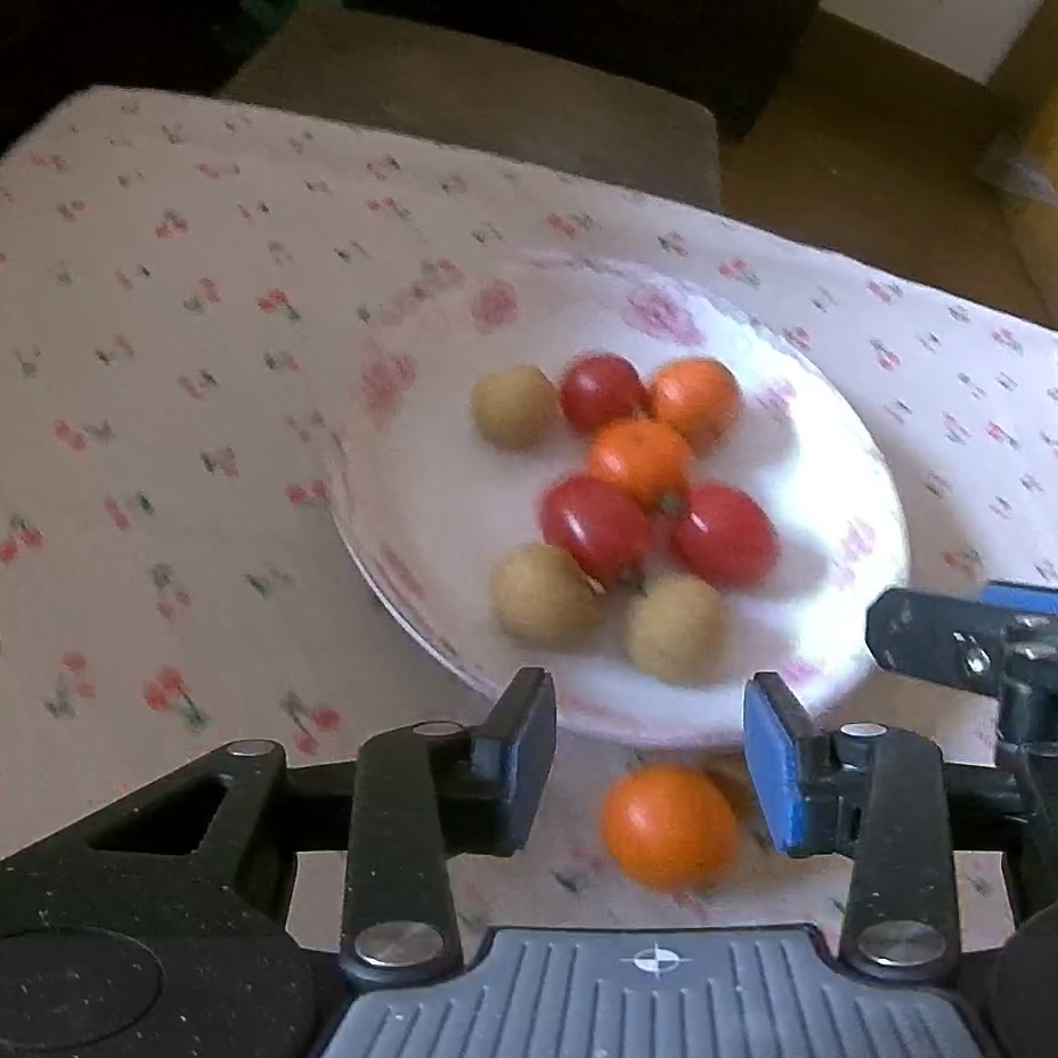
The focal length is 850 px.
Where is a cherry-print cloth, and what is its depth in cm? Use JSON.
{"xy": [46, 554], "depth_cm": 19.5}
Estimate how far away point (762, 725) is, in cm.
12.7
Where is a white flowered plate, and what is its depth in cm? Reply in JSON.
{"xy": [432, 503], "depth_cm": 24.8}
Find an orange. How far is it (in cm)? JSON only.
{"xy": [667, 822], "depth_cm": 19.6}
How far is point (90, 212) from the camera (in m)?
0.275
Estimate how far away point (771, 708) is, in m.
0.127
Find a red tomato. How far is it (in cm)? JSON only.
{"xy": [724, 534], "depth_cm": 25.2}
